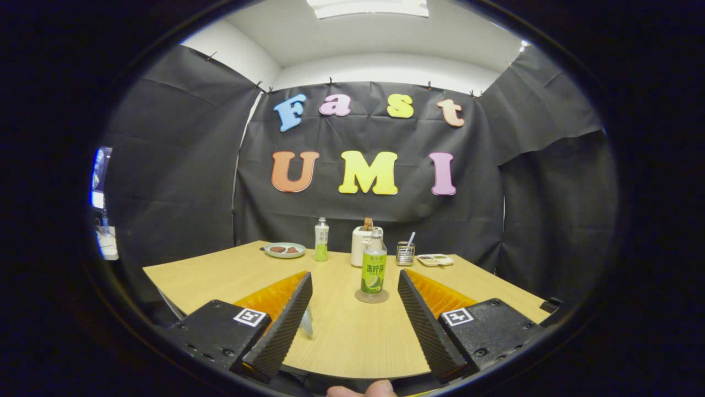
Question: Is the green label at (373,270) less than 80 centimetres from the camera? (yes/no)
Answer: yes

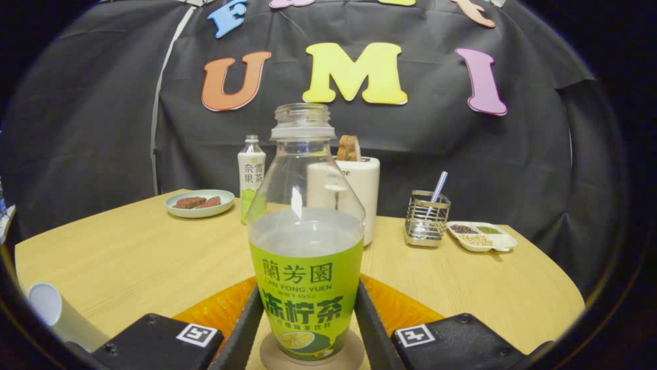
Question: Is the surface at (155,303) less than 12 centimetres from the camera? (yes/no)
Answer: no

